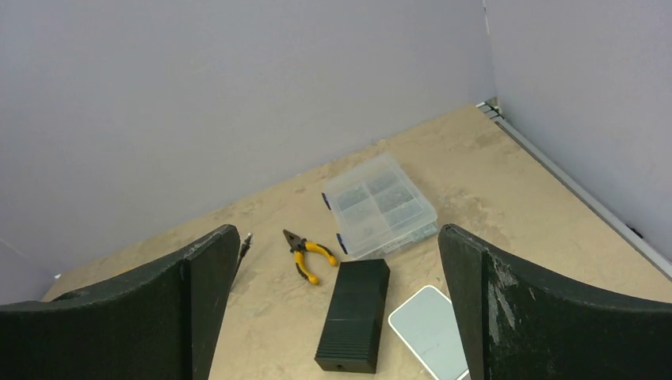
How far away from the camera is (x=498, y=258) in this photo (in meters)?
0.10

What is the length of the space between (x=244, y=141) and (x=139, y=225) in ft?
1.19

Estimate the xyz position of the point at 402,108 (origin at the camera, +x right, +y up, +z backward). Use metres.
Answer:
(0.124, 0.180, -0.713)

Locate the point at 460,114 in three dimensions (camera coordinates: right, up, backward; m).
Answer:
(0.242, 0.164, -0.702)

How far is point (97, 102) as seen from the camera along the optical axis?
65.8 centimetres

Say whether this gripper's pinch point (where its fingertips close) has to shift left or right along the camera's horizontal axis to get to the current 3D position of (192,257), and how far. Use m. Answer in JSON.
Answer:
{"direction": "left", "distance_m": 0.044}

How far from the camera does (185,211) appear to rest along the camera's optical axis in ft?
2.65

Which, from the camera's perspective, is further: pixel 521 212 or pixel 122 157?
pixel 122 157

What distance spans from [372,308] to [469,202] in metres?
0.22

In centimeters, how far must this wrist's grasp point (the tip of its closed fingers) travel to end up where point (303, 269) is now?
38.7

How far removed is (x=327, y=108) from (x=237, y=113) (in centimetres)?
18.3

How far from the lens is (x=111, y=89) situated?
0.65 metres

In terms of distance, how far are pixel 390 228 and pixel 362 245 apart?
4.5 centimetres

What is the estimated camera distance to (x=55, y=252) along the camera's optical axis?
0.87 metres

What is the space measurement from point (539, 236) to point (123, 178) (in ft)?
2.65

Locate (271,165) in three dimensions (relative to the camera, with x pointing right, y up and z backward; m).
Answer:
(-0.158, 0.066, -0.767)

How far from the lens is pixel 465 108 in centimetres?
71.0

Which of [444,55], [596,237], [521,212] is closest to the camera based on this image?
[596,237]

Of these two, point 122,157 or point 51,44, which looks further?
point 122,157

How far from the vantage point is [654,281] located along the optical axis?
1.103ft

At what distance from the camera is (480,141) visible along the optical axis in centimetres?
61.0

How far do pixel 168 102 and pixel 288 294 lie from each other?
447mm

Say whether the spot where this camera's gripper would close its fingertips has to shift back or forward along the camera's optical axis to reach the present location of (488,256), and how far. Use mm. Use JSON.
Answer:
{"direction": "back", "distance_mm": 46}

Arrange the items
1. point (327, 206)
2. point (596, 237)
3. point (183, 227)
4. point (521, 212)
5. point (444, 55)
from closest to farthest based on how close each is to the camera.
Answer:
point (596, 237) < point (521, 212) < point (327, 206) < point (444, 55) < point (183, 227)

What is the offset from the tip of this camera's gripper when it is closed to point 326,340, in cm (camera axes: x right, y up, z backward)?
(-1.6, -14.4, -25.2)

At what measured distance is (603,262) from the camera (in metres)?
0.37
